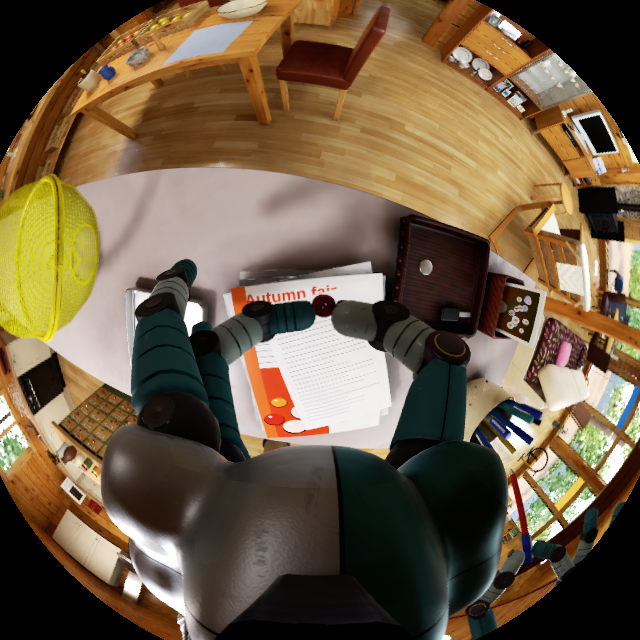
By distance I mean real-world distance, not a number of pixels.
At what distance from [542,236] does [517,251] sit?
2.101ft

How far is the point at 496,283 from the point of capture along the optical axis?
268 millimetres

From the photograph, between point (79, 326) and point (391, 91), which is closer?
point (79, 326)

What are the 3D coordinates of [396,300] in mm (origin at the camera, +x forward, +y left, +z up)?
(281, -105, 27)

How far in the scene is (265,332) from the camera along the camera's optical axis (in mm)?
166

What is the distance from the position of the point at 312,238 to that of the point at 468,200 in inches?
71.90

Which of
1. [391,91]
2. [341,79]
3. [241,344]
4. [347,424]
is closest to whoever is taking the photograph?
[241,344]

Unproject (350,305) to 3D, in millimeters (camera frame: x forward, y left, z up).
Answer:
(167, -24, 11)

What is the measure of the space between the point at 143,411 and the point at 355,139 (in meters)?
1.724

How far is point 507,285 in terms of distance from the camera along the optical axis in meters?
0.256

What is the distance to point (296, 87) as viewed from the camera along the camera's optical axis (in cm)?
94.7

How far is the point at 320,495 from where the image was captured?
0.028m

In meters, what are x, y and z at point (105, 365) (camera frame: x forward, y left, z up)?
(0.297, 0.475, -0.101)

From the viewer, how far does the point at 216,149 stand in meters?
1.069

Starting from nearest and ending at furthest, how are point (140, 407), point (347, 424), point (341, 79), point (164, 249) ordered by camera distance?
1. point (140, 407)
2. point (164, 249)
3. point (347, 424)
4. point (341, 79)

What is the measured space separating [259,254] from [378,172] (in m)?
1.414

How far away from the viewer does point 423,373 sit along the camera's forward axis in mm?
112

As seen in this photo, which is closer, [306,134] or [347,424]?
[347,424]

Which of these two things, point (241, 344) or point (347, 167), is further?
point (347, 167)

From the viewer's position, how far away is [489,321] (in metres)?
0.285

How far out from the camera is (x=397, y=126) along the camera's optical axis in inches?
43.09

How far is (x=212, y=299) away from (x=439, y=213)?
5.471ft

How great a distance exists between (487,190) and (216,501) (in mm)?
2293
